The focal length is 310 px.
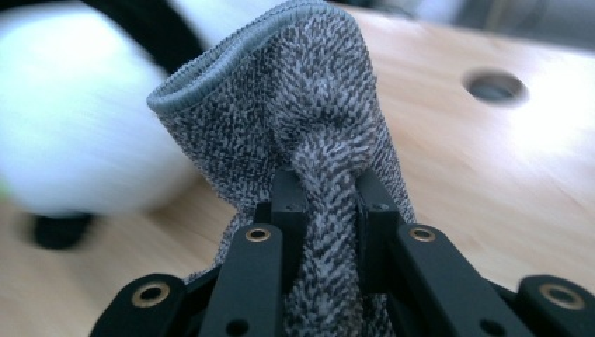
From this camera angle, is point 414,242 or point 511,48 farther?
point 511,48

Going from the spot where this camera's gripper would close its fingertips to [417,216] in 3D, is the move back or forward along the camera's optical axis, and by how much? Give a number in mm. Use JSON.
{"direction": "forward", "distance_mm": 102}

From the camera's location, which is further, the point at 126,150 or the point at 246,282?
the point at 126,150

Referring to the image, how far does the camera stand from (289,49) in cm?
8.8

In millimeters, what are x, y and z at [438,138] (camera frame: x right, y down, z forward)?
(119, -25, 255)

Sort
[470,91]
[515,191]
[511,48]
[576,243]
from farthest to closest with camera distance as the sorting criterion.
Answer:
[511,48]
[470,91]
[515,191]
[576,243]

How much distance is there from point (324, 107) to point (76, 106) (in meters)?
0.134

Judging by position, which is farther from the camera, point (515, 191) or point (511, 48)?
point (511, 48)

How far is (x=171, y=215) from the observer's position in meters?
0.245

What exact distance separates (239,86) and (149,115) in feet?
0.304

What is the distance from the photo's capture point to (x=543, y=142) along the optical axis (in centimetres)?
23.8

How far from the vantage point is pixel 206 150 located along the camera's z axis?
0.311ft

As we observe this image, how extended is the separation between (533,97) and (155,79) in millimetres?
305

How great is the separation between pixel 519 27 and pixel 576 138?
1.455 meters

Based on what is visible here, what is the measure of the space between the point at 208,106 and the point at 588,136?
0.292 m

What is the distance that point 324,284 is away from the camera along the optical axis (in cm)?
7.4

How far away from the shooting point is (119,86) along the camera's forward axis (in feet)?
0.524

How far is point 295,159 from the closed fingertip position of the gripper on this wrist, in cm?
2.8

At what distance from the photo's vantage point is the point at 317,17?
8.7 centimetres

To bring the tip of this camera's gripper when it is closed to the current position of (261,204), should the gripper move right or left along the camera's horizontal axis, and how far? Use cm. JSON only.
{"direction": "left", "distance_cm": 1.9}

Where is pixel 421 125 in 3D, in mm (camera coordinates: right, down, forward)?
(109, -37, 266)

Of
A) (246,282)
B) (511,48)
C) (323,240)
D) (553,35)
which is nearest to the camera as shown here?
(246,282)

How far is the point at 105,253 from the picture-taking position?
0.759 feet

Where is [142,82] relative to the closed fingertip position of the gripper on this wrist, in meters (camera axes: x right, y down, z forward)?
(-0.091, -0.052, 0.050)

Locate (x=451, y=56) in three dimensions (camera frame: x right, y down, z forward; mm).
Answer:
(162, -117, 319)

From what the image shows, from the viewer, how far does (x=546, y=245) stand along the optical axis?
19.1 cm

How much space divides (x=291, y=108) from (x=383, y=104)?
0.222 meters
